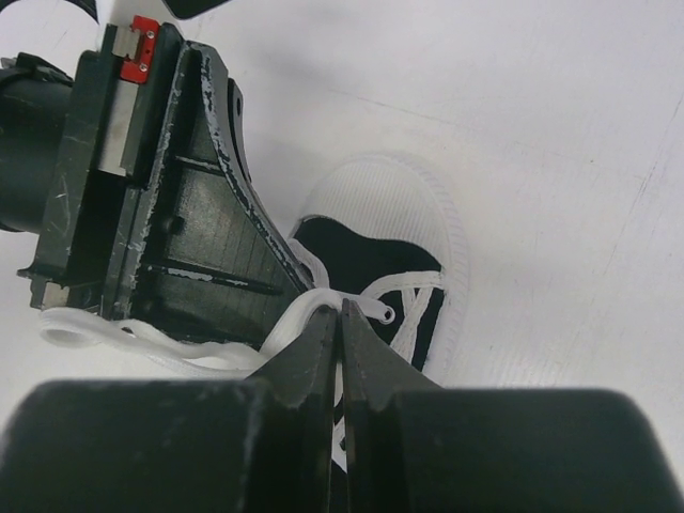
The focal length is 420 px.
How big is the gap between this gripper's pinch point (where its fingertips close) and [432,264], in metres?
0.063

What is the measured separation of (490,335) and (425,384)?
15.1cm

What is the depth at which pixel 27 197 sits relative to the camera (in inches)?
5.35

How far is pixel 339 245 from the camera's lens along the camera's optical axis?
0.202m

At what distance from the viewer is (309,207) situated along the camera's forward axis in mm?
212

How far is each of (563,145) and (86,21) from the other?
0.383 m

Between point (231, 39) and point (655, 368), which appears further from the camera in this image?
point (231, 39)

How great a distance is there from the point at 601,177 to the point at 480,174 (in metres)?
0.060

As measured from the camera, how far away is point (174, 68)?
0.135m

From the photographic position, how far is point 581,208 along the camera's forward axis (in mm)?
215

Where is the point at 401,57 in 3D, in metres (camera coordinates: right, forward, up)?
(0.036, 0.261, 0.129)

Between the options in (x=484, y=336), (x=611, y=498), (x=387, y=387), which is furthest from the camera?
(x=484, y=336)

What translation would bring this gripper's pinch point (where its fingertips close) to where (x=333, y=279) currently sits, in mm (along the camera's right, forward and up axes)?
(-3, 46, 10)

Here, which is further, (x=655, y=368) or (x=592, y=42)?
(x=592, y=42)

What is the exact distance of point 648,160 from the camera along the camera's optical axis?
8.30 inches

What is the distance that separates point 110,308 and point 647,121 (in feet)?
0.861

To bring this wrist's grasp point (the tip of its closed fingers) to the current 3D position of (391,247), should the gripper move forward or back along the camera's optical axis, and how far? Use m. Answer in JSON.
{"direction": "forward", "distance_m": 0.048}

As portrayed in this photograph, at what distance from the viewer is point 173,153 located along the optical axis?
13.9 cm

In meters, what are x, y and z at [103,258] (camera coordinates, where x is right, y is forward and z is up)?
(-0.079, 0.137, 0.001)

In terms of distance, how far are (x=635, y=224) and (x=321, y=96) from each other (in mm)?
194

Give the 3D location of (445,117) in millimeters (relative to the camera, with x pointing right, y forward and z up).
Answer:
(60, 245, 86)

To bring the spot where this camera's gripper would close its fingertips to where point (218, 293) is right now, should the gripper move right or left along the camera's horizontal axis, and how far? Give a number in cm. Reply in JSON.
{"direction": "left", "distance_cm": 4.5}

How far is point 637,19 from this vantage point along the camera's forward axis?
0.226 metres

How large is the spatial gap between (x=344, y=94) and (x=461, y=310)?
0.510ft

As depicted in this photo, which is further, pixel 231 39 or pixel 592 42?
pixel 231 39

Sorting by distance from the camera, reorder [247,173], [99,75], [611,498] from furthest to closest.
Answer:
[247,173]
[99,75]
[611,498]

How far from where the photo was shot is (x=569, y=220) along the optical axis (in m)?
0.216
